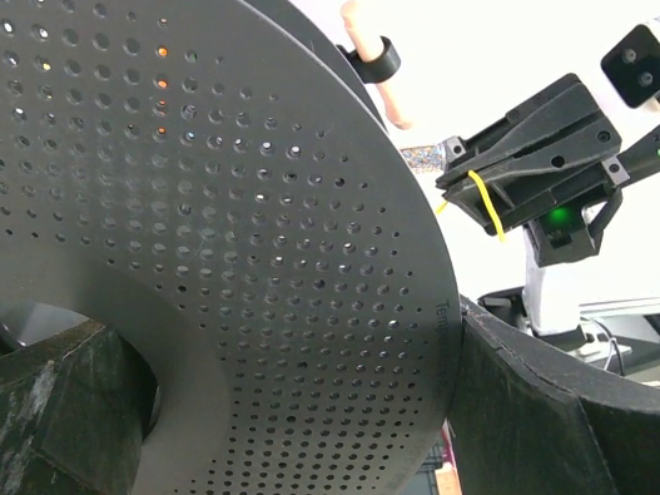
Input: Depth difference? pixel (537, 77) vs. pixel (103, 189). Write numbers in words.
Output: Sixty-nine centimetres.
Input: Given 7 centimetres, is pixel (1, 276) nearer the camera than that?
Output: Nope.
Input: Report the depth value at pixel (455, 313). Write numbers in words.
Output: Eleven centimetres.
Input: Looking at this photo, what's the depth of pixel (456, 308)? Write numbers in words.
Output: Eleven centimetres.
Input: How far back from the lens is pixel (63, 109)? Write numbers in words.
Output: Eight centimetres.
